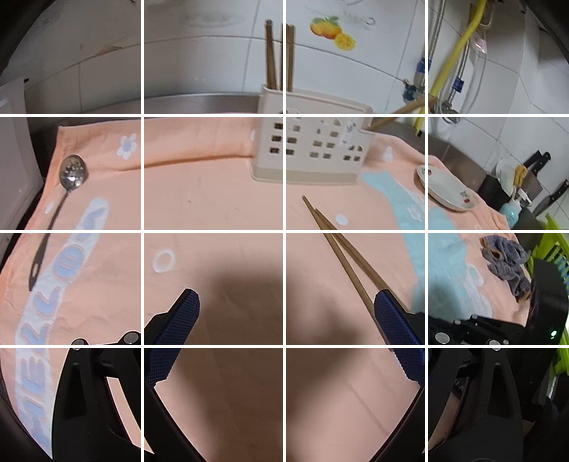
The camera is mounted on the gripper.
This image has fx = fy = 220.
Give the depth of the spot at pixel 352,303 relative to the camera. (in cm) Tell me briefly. I'd estimate 20.6cm.
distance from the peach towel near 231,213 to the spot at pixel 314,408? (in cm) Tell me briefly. Roughly 23.1cm.
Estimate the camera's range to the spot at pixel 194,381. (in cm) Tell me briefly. It's about 12.7cm away.
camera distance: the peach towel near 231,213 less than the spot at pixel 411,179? Yes.
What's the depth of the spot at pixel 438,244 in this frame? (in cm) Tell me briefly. The spot at pixel 438,244 sits about 31.0cm away.
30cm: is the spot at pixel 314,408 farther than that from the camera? No.
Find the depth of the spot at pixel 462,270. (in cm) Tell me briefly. 27.3cm or so.
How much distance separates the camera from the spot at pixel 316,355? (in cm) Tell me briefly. It's 16.3cm away.
